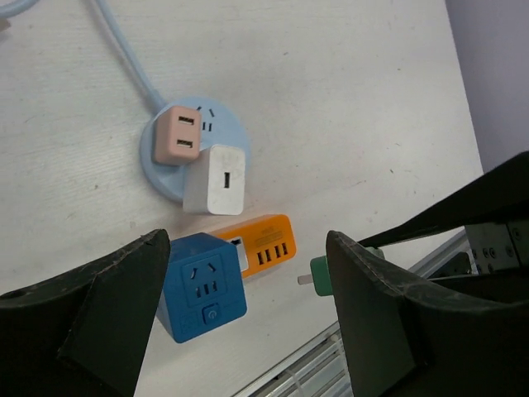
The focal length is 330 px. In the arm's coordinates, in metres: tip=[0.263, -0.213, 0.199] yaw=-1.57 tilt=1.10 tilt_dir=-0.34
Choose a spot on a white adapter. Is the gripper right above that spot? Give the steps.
White adapter: at (213, 190)
Going straight down, the gripper lands at: (147, 238)
Error right in the picture ≈ 0.027 m
Error up in the picture ≈ 0.037 m
Picture right, in the arm's axes = (cos(yaw), sin(yaw)) = (cos(-1.57), sin(-1.57)) = (0.001, -1.000)
Picture up, in the arm's axes = (-sin(yaw), cos(yaw)) = (1.000, 0.001)
Move = error right · picture right + error up · picture up = 0.027 · (0.001, -1.000) + 0.037 · (1.000, 0.001) = (0.037, -0.027) m
New position = tip + move = (0.263, -0.213) + (0.037, -0.027) = (0.300, -0.240) m
Length of the move = √(0.037² + (-0.027)²) = 0.046 m
Lined up (within 0.02 m)? 0.046 ≥ 0.02, so no
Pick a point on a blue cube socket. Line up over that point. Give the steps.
Blue cube socket: at (202, 298)
Going straight down, the gripper lands at: (147, 238)
Error right in the picture ≈ 0.018 m
Error up in the picture ≈ -0.042 m
Picture right, in the arm's axes = (cos(yaw), sin(yaw)) = (cos(-1.57), sin(-1.57)) = (0.001, -1.000)
Picture up, in the arm's axes = (-sin(yaw), cos(yaw)) = (1.000, 0.001)
Move = error right · picture right + error up · picture up = 0.018 · (0.001, -1.000) + (-0.042) · (1.000, 0.001) = (-0.042, -0.018) m
New position = tip + move = (0.263, -0.213) + (-0.042, -0.018) = (0.221, -0.231) m
Length of the move = √((-0.042)² + (-0.018)²) = 0.046 m
Lined up before the move (within 0.02 m)? 0.046 ≥ 0.02, so no
